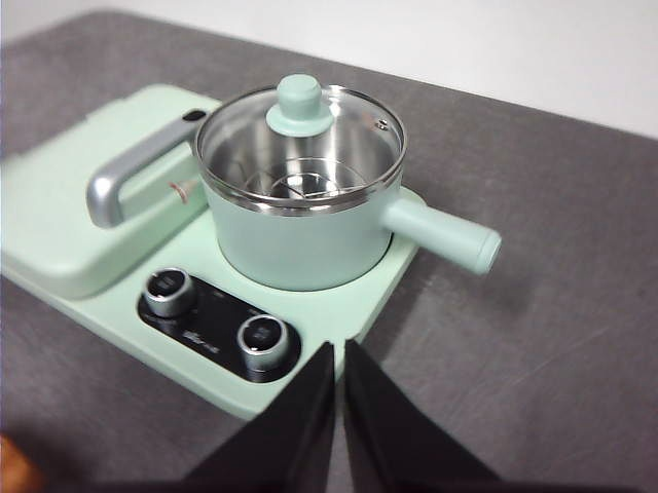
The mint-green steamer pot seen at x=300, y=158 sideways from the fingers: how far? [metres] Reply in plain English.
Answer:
The left/right gap between the gripper fingers and the mint-green steamer pot seen at x=300, y=158 measures 0.032 metres to the left.
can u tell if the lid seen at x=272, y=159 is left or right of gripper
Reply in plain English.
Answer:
To reach the lid seen at x=272, y=159, the hand has to go left.
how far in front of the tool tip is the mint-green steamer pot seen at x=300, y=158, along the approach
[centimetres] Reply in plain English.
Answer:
Moving straight along its axis, the tool tip reaches the level of the mint-green steamer pot seen at x=300, y=158 after 29.7 centimetres.
